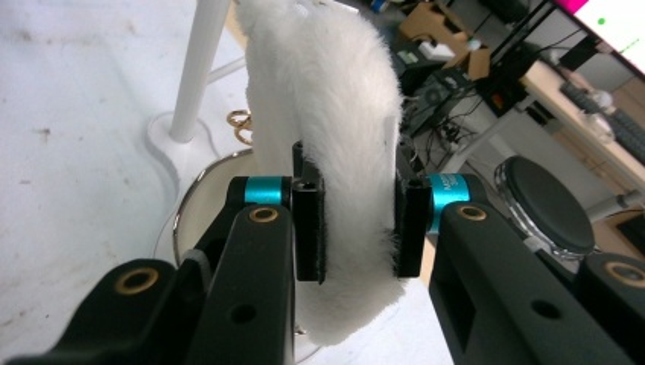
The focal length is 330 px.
Q1. Distance of the spot at (367, 265) from the lens in mm?
A1. 98

Q2. Assess if the spot at (569, 172) is at a larger distance from the camera than the spot at (391, 149). Answer yes or no.
A2. Yes.

Q3. Let me check the distance from the spot at (394, 152) to the spot at (371, 327). (in mm)
A3. 256

Q4. the camera and the spot at (371, 327) more than 200 millimeters apart? Answer yes or no.
A4. Yes.

Q5. How distant is the spot at (93, 174) from the spot at (391, 149) in mm?
A5. 270

Q6. i need the depth for the spot at (326, 239)
(in mm)
A6. 96

